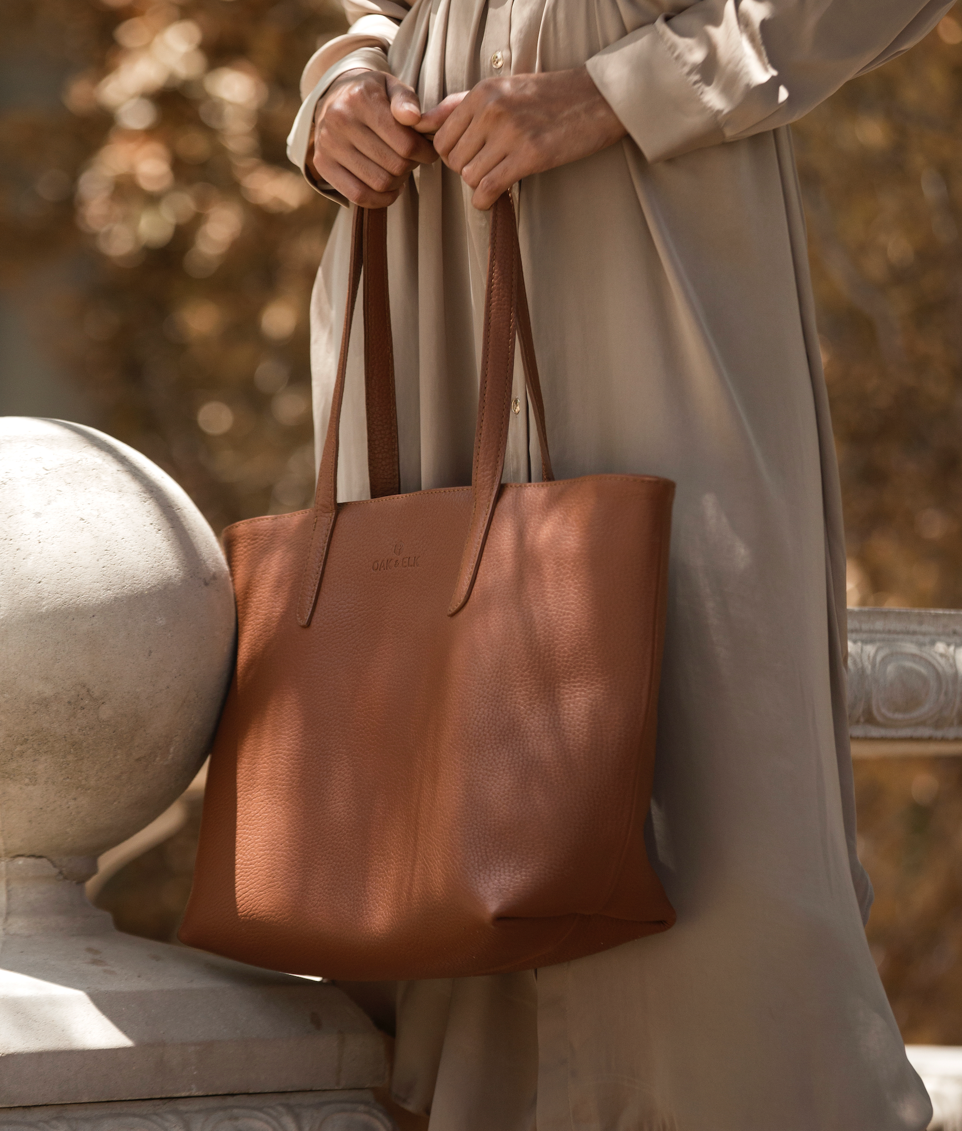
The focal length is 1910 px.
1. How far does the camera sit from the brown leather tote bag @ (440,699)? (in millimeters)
1339
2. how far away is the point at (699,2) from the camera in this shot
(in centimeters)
138.3
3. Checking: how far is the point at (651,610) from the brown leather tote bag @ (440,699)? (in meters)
0.171
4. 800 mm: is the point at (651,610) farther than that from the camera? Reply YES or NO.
YES
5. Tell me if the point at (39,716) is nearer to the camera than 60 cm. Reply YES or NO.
NO
